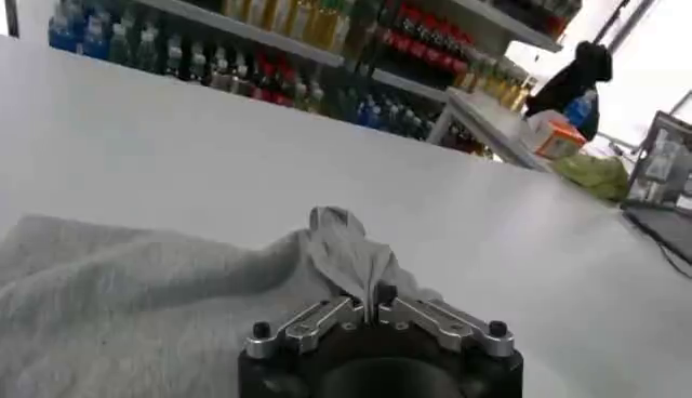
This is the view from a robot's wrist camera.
Check whether the distance from the camera to the surface at column 69, row 237 exceeds 4.9 inches. Return a boolean. -> true
Range to the surface at column 267, row 131 (inches)? -> approximately 19.1 inches
What's farther from the viewpoint: the surface at column 557, row 329 or the surface at column 388, row 61? -> the surface at column 388, row 61
From the camera, how far is the surface at column 300, row 89 (inches)? -> approximately 52.2 inches
In three-dimensional space, how far apart are the surface at column 514, row 330 and the surface at column 388, row 61 (inches)? -> approximately 49.6 inches
What's the as-the-crow-flies distance from the surface at column 300, row 89 to the surface at column 267, row 131 (inches)? -> approximately 35.7 inches
Of the two, the surface at column 514, row 330 and the surface at column 118, row 25, which one is farther back? -> the surface at column 118, row 25
How far apart are the surface at column 69, row 237 and the surface at column 118, row 25 in real space, point to point (inches)? -> approximately 43.5 inches
